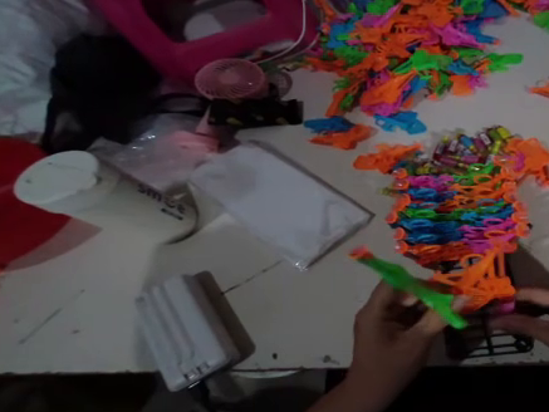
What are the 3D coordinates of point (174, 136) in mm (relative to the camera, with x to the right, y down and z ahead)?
(-126, -127, 648)

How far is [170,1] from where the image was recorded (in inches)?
40.83

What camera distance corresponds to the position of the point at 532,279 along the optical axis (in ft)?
1.17

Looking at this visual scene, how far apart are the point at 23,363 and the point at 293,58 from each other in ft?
2.19

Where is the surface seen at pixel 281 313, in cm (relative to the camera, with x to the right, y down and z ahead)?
(1.0, 15.9, 47.8)

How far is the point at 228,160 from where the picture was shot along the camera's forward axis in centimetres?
63.5

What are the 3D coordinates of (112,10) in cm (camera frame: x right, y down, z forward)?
(-21.0, -36.6, 69.4)

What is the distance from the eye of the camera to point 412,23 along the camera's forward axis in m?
0.58

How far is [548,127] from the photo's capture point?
0.45 metres

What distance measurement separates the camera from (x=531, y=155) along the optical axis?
41.4cm

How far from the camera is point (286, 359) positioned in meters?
0.45

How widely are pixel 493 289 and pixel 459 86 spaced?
1.466 ft

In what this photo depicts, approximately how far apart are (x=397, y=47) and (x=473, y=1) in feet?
0.55

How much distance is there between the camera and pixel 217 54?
0.73 meters

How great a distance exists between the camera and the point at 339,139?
584 mm
